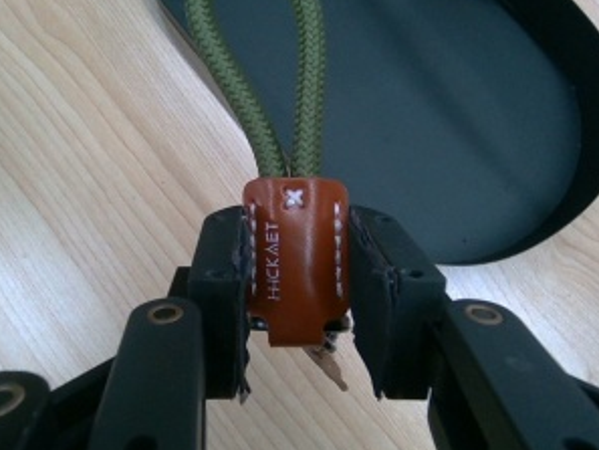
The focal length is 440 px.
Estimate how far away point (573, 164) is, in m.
0.23
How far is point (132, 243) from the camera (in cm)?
24.5
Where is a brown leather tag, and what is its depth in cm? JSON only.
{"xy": [297, 206], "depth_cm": 9.7}
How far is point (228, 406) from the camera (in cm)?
22.8
